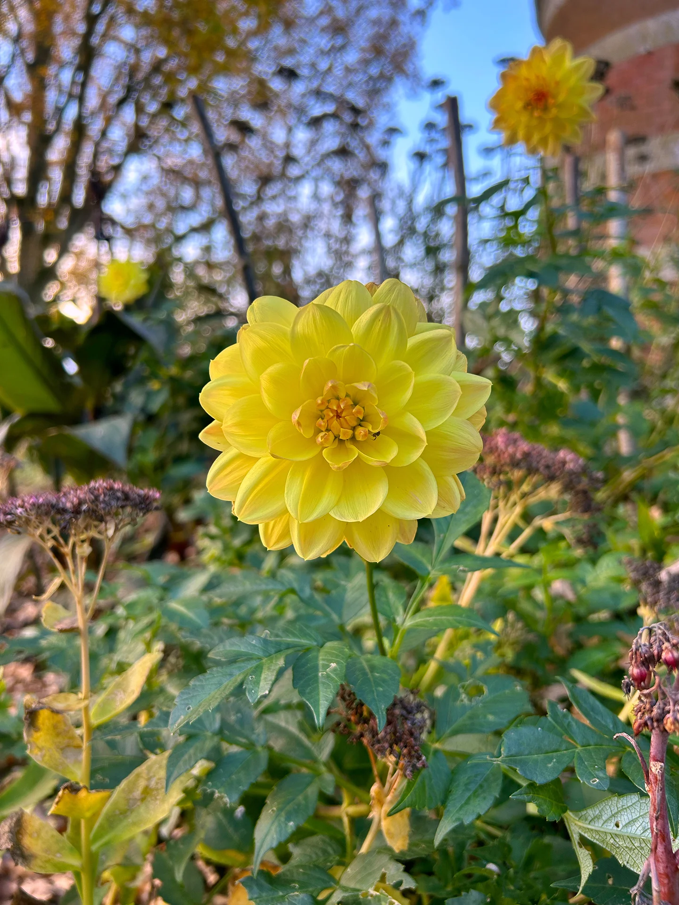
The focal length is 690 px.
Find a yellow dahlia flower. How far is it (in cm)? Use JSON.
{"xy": [341, 421], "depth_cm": 26.1}
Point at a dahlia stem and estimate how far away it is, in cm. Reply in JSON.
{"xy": [374, 606], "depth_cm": 26.7}
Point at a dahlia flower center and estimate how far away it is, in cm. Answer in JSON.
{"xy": [341, 414], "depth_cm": 26.2}
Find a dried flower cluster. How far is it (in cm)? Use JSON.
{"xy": [537, 469], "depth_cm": 38.1}
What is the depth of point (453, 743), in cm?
29.3
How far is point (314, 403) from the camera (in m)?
0.26
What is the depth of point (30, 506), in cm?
29.0
